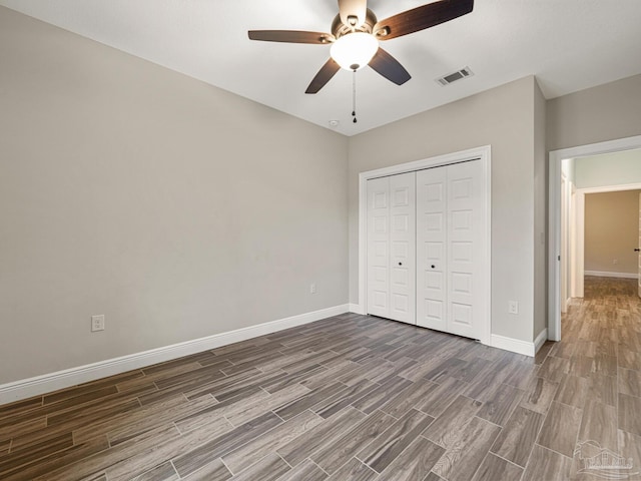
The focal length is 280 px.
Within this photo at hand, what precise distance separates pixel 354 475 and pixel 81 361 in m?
2.37

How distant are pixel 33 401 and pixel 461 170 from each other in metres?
4.55

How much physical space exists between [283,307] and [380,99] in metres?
2.89

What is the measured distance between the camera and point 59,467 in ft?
4.93

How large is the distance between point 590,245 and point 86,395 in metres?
12.2

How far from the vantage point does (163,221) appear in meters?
2.80

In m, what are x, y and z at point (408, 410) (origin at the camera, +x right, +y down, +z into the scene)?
(0.62, 1.19, 1.99)

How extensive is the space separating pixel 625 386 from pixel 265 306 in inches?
135

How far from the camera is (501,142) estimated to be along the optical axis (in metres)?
3.10

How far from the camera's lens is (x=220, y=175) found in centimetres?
321

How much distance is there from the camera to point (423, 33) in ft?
7.63

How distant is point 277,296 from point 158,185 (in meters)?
1.89

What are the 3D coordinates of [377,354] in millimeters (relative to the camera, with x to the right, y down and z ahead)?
(592, 1189, 2963)

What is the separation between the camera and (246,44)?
2.48 metres

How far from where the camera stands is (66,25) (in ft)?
7.44

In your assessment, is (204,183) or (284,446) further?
(204,183)

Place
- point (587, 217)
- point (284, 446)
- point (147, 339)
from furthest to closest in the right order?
point (587, 217), point (147, 339), point (284, 446)

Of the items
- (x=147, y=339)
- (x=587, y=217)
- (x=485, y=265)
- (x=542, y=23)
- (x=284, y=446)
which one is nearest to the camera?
(x=284, y=446)

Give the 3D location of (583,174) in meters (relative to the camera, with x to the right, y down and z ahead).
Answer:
(5.30, -1.32, 5.71)

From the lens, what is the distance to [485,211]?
3209 mm

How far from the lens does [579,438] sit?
5.55 feet

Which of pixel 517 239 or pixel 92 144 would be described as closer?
pixel 92 144

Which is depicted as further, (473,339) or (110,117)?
(473,339)
